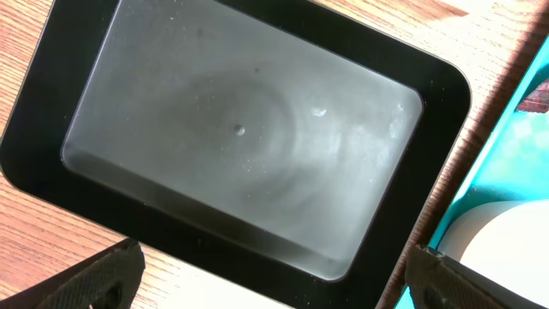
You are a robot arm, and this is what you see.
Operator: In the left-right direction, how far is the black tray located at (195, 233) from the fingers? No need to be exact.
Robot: From here, 0.06 meters left.
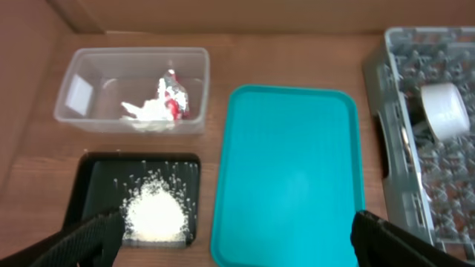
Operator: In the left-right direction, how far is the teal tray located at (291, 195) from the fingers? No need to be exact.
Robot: From here, 0.11 meters right.
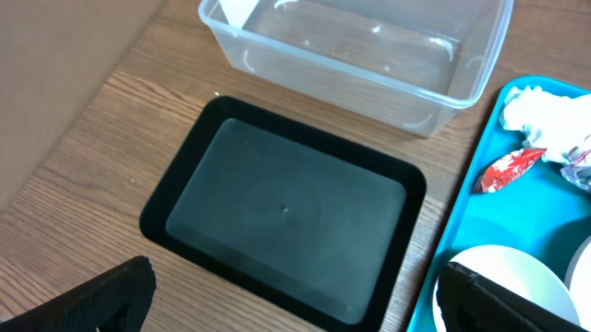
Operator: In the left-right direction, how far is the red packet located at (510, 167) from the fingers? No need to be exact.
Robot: From here, 0.24 meters right.
